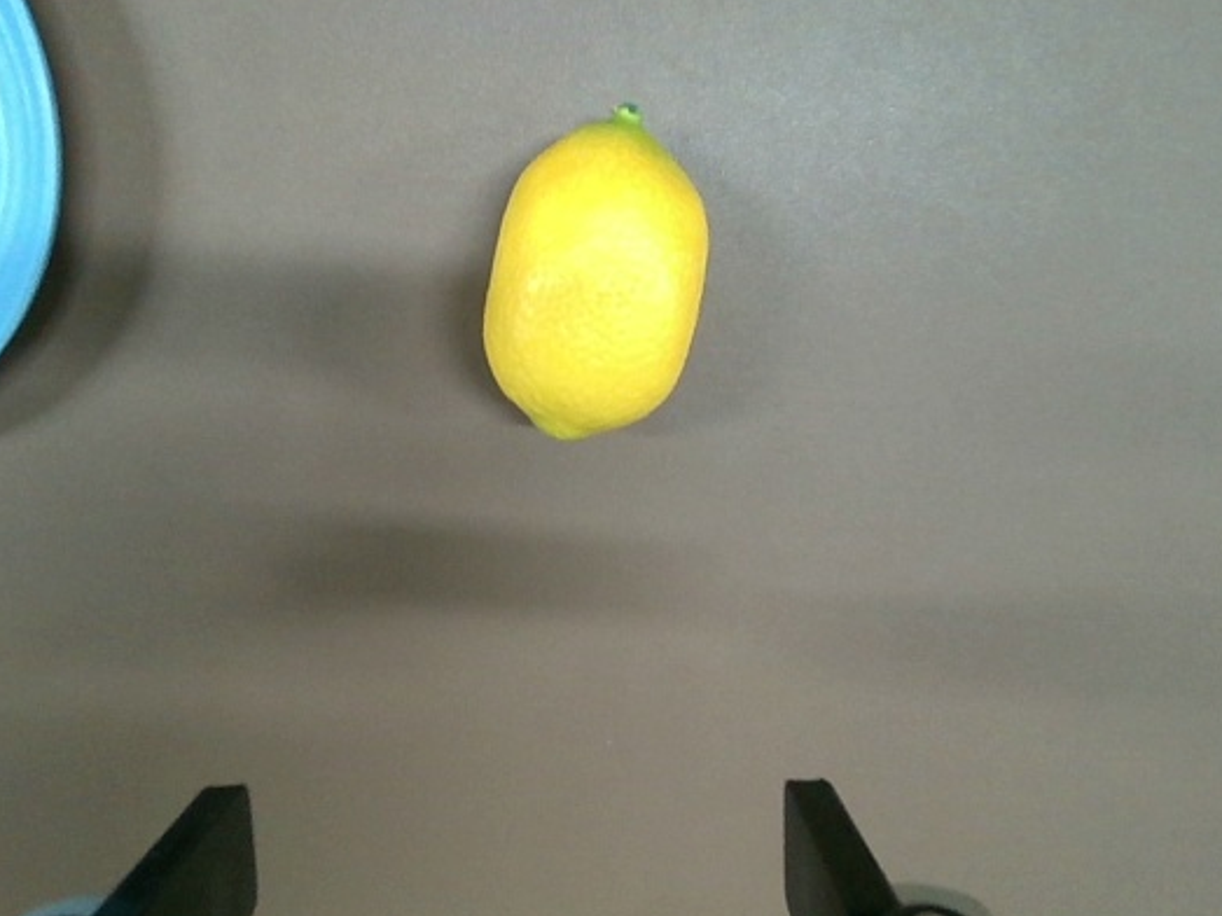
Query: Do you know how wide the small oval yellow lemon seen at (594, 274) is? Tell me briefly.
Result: The small oval yellow lemon seen at (594, 274): about 5.7 centimetres.
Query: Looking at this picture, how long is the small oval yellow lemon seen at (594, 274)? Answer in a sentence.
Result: I'd say 9.3 centimetres.
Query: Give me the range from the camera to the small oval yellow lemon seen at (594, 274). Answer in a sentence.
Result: The depth is 22.7 centimetres.
